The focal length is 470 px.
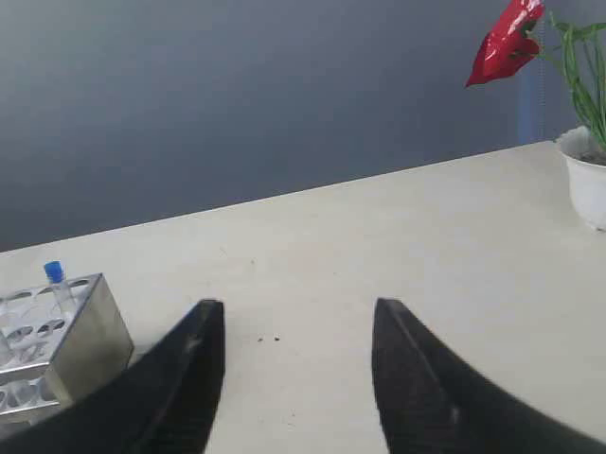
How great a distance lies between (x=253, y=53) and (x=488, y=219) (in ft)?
1.499

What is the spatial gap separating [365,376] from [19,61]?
712mm

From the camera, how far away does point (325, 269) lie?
51.0cm

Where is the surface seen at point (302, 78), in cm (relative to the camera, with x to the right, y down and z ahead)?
(0.1, -21.9, 79.1)

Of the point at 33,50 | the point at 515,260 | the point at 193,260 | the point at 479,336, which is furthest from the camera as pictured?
the point at 33,50

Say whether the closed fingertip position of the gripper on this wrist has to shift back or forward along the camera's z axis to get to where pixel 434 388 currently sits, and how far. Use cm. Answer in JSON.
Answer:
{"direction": "back", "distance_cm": 4.2}

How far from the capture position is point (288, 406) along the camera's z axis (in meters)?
0.356

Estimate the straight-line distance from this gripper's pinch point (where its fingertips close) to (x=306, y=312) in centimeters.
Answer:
33.6

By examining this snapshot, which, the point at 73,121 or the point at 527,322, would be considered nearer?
the point at 527,322

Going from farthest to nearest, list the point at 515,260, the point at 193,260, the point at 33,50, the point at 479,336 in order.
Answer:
the point at 33,50
the point at 193,260
the point at 515,260
the point at 479,336

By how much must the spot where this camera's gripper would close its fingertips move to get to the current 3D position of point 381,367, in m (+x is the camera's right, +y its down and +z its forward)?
(0.019, 0.005, -0.012)

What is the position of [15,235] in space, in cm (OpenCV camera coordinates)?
(-52.3, 5.3, 86.1)

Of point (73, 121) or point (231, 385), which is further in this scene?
point (73, 121)

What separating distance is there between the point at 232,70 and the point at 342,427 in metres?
0.601

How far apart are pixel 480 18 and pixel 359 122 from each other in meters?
0.258

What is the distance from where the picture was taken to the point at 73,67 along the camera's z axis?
0.745 m

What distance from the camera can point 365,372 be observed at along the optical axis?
1.215 ft

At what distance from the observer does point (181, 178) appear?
0.838 m

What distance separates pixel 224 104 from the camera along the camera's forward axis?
2.602ft

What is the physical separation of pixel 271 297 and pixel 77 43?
532 mm

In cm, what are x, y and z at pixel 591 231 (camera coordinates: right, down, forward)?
(29.4, 2.5, 47.8)

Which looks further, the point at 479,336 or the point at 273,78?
the point at 273,78

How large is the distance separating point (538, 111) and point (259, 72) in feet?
1.739

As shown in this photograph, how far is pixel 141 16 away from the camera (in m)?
0.724

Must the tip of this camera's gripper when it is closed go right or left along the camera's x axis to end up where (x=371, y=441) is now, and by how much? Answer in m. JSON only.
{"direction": "right", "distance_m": 0.047}

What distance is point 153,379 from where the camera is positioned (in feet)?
0.256

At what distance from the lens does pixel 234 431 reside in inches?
13.58
